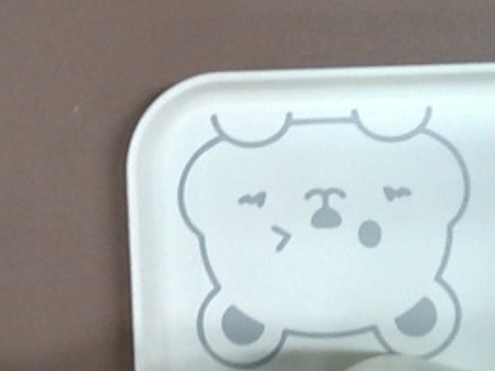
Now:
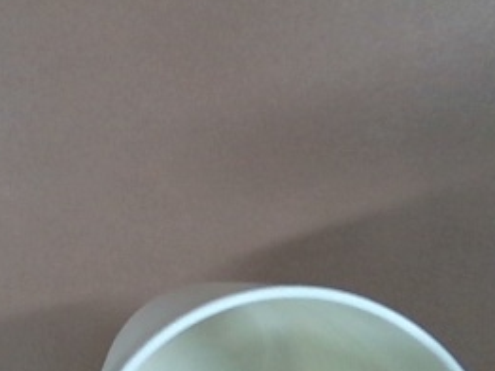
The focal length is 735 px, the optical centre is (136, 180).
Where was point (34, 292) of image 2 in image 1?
out of view
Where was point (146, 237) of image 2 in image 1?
out of view
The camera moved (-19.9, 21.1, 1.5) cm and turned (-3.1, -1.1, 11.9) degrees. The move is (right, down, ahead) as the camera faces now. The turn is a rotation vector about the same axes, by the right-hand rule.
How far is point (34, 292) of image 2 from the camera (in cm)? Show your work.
In image 1: out of view, so can't triangulate
Estimated depth ~ 26.5 cm
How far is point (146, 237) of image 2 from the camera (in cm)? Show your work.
In image 1: out of view, so can't triangulate
Estimated depth ~ 26.3 cm
